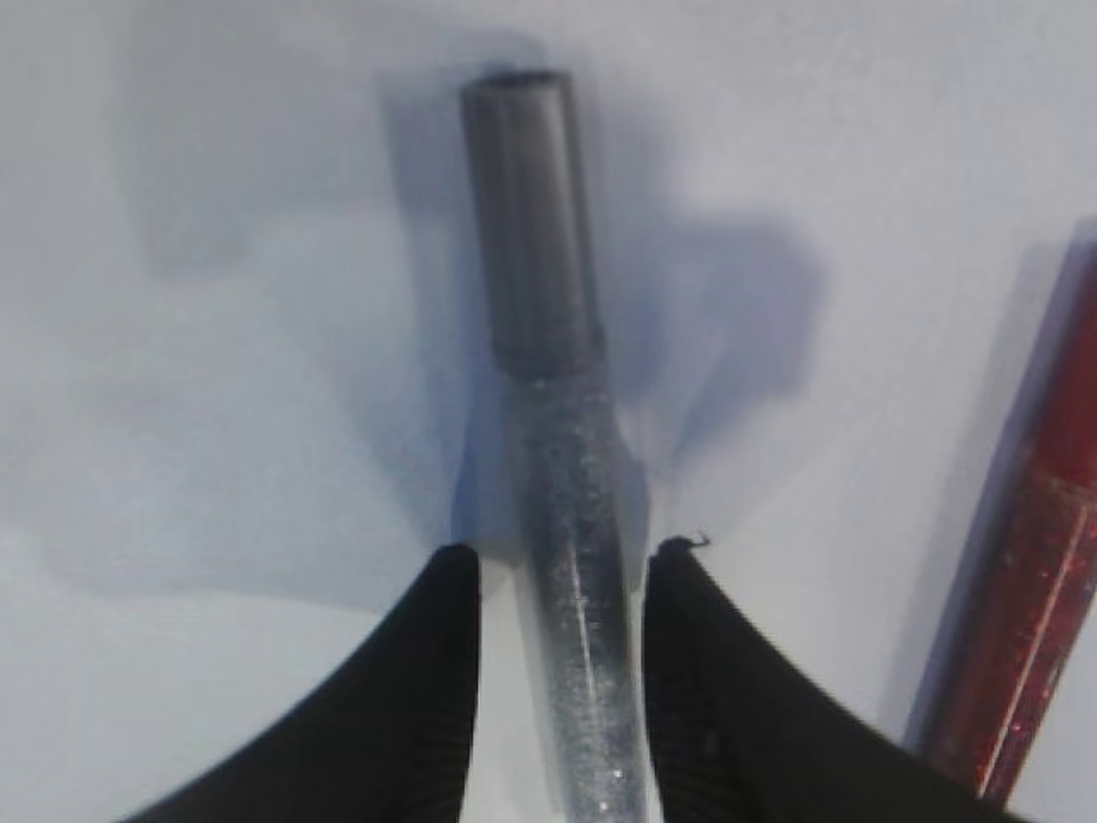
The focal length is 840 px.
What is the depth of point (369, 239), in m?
0.103
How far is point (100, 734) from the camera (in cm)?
13.3
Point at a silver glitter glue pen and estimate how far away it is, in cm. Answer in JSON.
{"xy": [556, 499], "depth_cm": 11.4}
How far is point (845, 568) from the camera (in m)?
0.138
